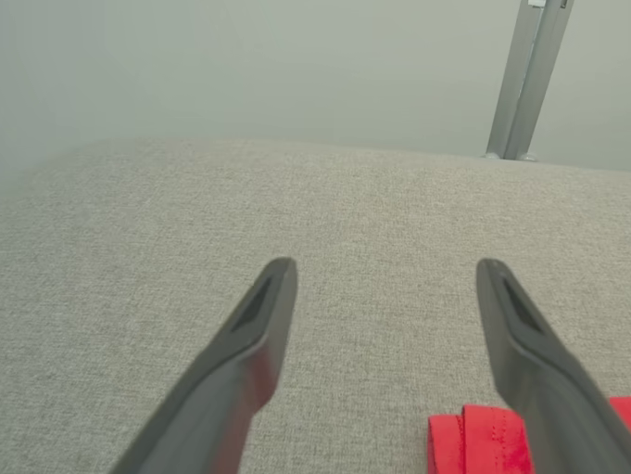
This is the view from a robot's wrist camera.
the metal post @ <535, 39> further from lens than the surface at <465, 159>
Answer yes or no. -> yes
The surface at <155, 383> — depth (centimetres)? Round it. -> 23 centimetres
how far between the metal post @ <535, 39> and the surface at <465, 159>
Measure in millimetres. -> 323 millimetres
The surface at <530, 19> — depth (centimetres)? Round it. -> 60 centimetres
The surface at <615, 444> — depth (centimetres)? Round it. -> 6 centimetres
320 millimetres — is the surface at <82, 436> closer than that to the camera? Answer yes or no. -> yes
